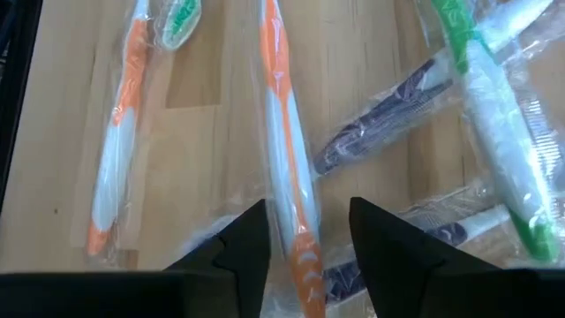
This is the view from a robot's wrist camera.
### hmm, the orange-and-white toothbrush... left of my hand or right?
left

